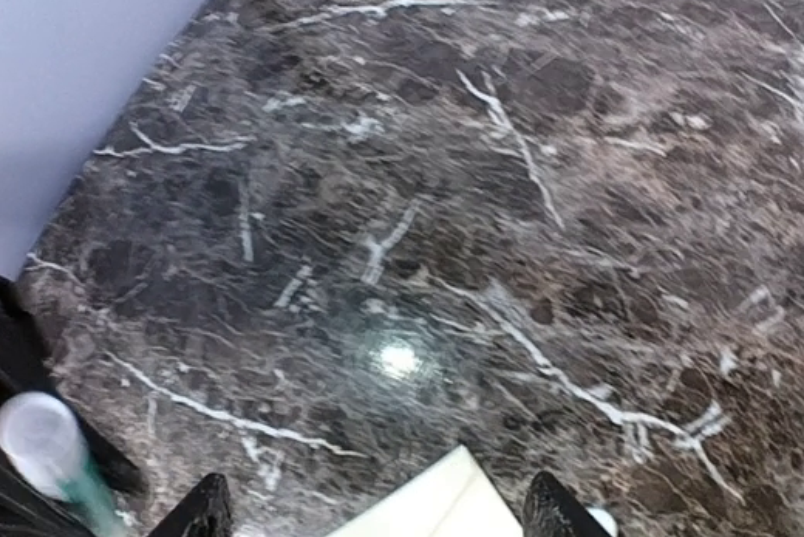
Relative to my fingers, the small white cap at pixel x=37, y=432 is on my left.
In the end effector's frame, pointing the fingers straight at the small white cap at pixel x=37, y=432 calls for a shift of 10.0cm left and 2.1cm down.
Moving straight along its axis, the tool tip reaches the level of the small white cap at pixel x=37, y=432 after 2.7cm.
